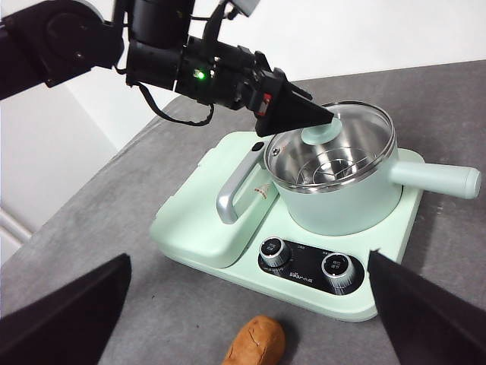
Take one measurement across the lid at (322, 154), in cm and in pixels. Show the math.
True size ≈ 15.3 cm
Edge pixels: (277, 183), (387, 115)
Size in the image = √((387 − 277)² + (183 − 115)²) = 129 px
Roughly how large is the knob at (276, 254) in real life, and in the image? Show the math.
True size ≈ 3.9 cm
Edge pixels: (264, 240), (284, 263)
Size in the image = √((284 − 264)² + (263 − 240)²) = 30 px
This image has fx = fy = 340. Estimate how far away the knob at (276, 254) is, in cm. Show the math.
Depth = focal length × true size ÷ size in the image = 340 × 3.9 ÷ 30 = 44.2 cm
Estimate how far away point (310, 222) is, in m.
0.427
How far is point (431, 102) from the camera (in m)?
0.625
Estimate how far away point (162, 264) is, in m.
0.594
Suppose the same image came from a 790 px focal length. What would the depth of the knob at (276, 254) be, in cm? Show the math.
Depth = focal length × true size ÷ size in the image = 790 × 3.9 ÷ 30 = 102.7 cm
